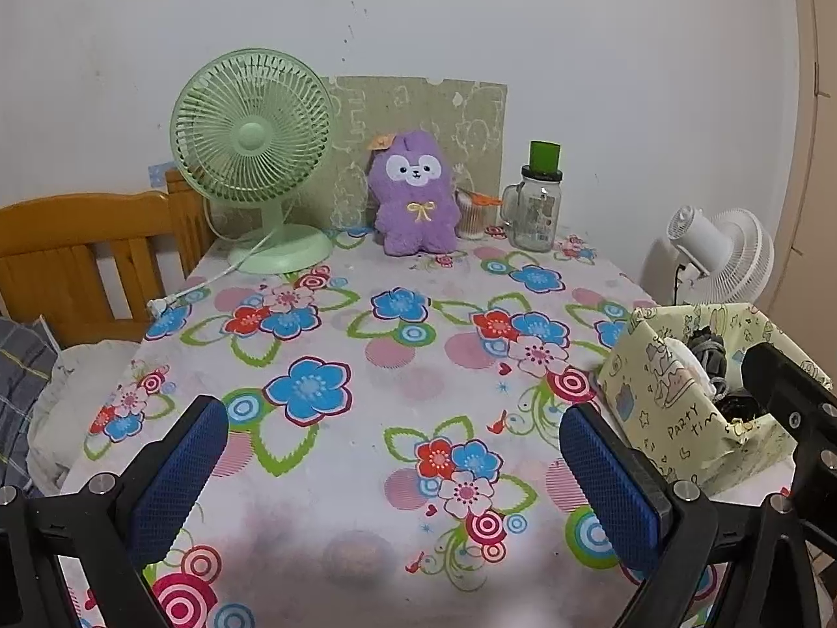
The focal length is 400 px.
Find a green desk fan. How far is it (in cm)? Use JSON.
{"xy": [251, 116], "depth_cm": 43.6}
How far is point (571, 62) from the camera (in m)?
0.645
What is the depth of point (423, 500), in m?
0.261
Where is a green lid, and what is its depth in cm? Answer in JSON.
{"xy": [544, 154], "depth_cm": 59.9}
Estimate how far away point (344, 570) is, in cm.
20.9
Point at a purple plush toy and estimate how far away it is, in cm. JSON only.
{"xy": [411, 181], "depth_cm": 62.6}
